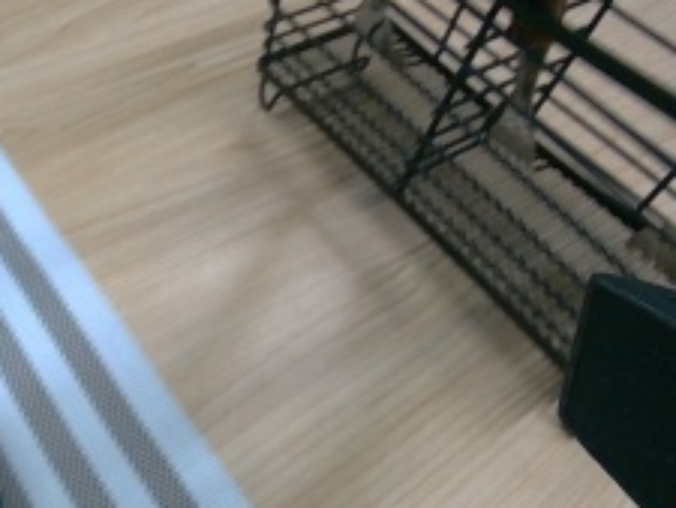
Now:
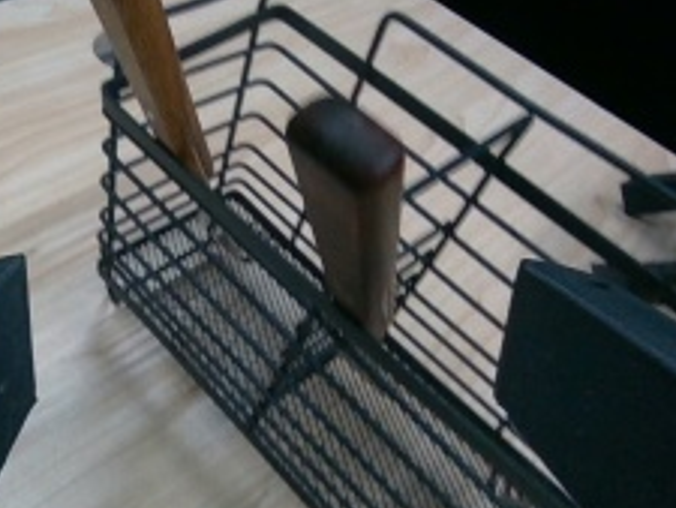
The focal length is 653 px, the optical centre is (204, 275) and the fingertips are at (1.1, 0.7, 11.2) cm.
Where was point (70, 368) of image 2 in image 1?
[225, 156]
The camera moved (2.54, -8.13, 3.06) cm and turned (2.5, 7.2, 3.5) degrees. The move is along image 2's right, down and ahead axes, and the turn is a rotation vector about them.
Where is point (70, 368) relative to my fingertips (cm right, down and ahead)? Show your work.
Match in image 1: (225, 156)
Lens distortion: small
Without the rotation = (225, 156) rotated by (-2.5, -7.2, -3.5) degrees = (136, 186)
Parallax in y = 186 - 368 = -182 px
Pixels from centre = 186 - 275 = -89 px
Depth = (focal length * move down - pixels from centre * move ahead) / parallax = (653 * (-8.13) - (-89) * 3.06) / (-182) = (-5308.89 - (-272.34)) / (-182) = -5036.55 / (-182) = 27.7 cm
Right of the camera = (x - centre x) * depth / focal length = (70 - 204) * 27.7 / 653 = -5.7 cm
Down from the camera = (y - centre y) * depth / focal length = (368 - 275) * 27.7 / 653 = 3.9 cm
Offset = (right, down, depth) - fingertips = (-5.7, 3.9, 27.7) - (1.1, 0.7, 11.2) = (-6.8, 3.2, 16.5) cm
Would closing now pinch that exact spot? no
